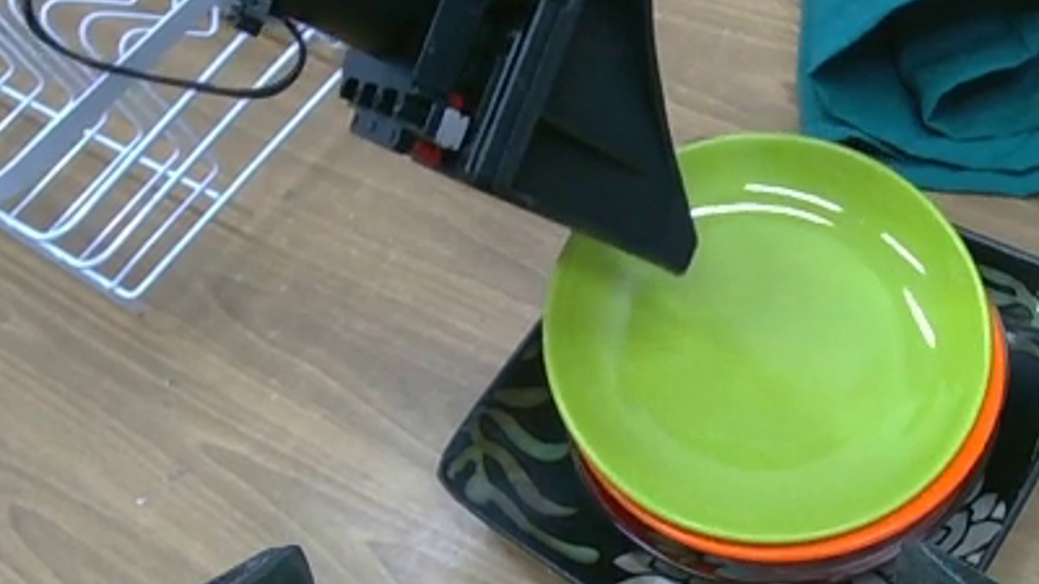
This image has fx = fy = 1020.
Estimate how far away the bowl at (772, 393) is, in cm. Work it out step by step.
Real span ≈ 15.0 cm
Edge pixels: (602, 478), (939, 214)
Apparent span = √((939 − 602)² + (478 − 214)²) = 428 px
Distance = focal length × real span ÷ apparent span = 1020 × 15.0 ÷ 428 = 35.7 cm
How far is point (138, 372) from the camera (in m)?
0.47
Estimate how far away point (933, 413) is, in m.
0.33
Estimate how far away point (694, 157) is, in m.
0.38
